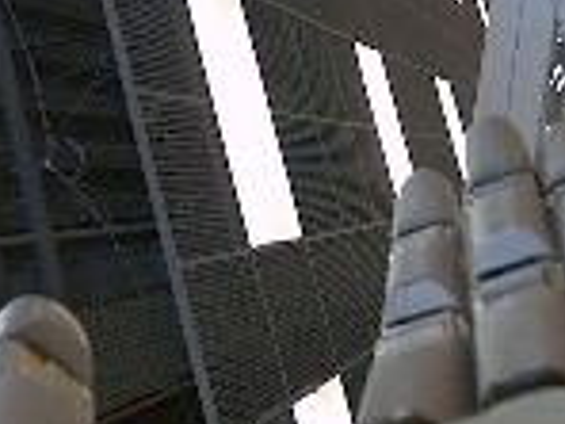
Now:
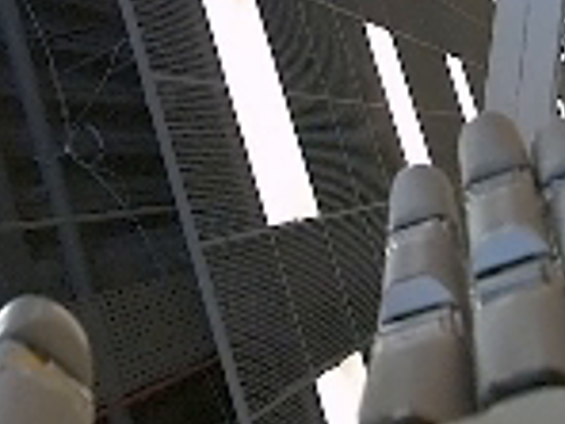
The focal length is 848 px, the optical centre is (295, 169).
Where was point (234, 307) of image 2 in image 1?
[212, 330]
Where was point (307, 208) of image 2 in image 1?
[289, 229]
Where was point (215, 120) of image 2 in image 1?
[199, 138]
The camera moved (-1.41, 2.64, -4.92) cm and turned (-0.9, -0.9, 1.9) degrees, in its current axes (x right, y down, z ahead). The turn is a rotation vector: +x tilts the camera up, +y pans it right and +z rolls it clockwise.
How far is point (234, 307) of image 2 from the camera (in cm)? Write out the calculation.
In image 1: (212, 330)
Lens distortion: small, but non-square pixels can throw off triangulation
Depth by eye ≈ 358.8 cm
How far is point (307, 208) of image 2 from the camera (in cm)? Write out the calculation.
In image 1: (289, 229)
Lens distortion: small
Corrected for the turn = (289, 229) rotated by (0.9, 0.9, -1.9) degrees = (304, 216)
Parallax in y = 216 − 208 = 8 px, too small to triangulate
Depth by eye ≈ 459.4 cm
